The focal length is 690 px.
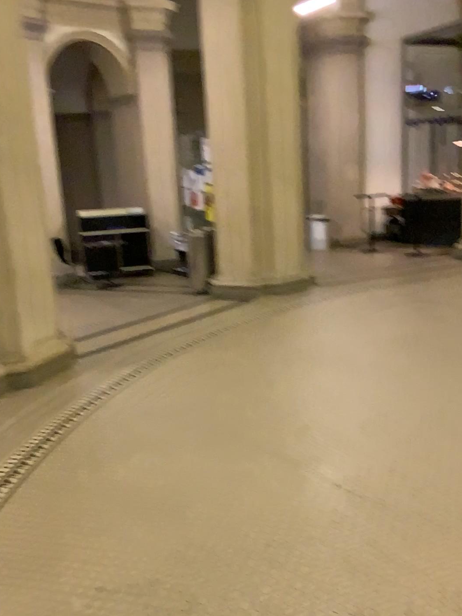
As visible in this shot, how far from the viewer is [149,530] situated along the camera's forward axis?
3.06 metres

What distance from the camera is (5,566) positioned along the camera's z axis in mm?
2830

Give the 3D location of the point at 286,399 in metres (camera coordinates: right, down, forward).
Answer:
(0.37, 0.61, 4.57)

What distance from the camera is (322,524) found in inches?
119

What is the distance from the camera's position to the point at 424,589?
2509 millimetres

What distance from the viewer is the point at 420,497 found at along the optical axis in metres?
3.23

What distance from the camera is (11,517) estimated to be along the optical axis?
3262 millimetres

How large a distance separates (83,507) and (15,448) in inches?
39.0

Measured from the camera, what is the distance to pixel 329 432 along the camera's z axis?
4.06m

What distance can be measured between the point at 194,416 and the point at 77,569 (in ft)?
5.77

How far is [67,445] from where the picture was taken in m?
4.11

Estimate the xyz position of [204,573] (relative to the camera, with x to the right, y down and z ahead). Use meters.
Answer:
(-0.10, 1.05, 2.70)

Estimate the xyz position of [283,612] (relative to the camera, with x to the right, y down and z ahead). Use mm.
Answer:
(186, 1080, 2423)

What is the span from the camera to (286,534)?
9.73 feet
